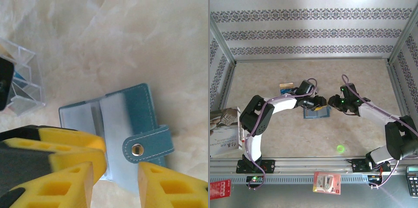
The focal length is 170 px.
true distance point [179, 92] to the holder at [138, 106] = 3.9 centimeters
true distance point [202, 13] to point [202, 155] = 11.9 centimeters
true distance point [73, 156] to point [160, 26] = 13.9 centimeters
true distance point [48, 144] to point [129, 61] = 11.8 centimeters
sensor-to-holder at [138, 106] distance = 15.6 centimeters
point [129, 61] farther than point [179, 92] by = 3.3 centimeters
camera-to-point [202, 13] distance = 13.4 centimeters
